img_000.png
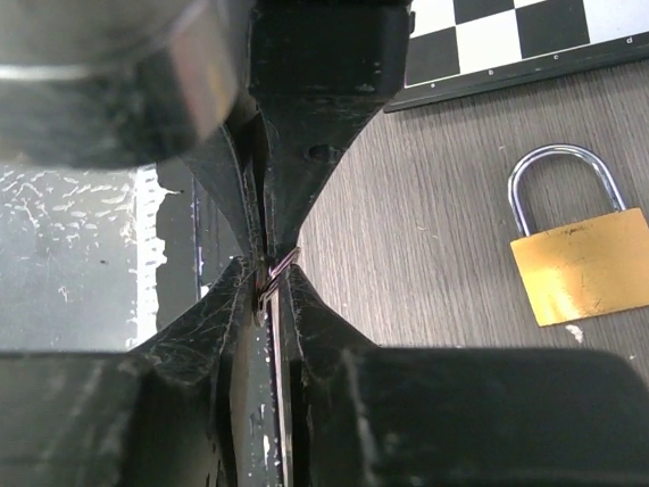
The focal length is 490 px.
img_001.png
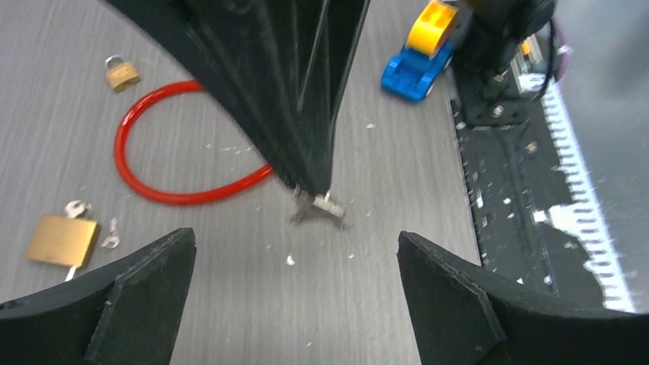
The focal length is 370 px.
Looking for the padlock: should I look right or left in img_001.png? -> left
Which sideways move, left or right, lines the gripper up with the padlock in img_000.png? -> right
